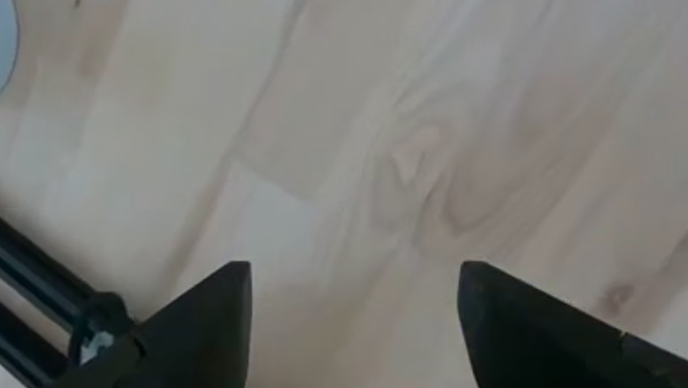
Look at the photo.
Input: camera to the spot at pixel x=424, y=385 distance pls
Report lengths in meters. Leave out the unit.
Output: 0.277
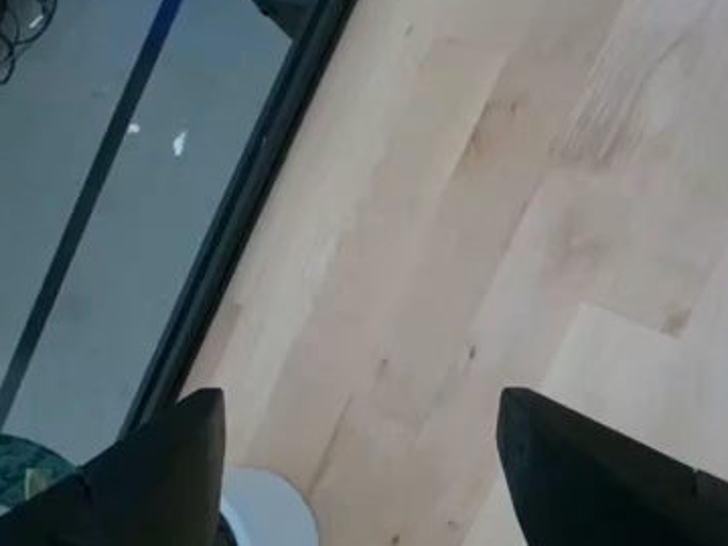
Input: camera to the spot at pixel x=532, y=224 distance pls
Report lengths in meters. Leave out the unit.
Output: 0.365
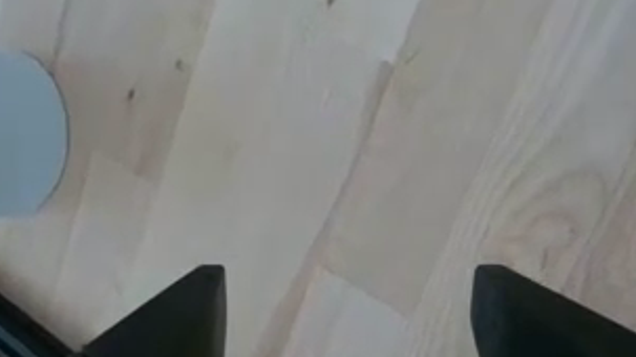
Input: camera to the spot at pixel x=387, y=3 distance pls
Report lengths in meters. Leave out the unit.
Output: 0.276
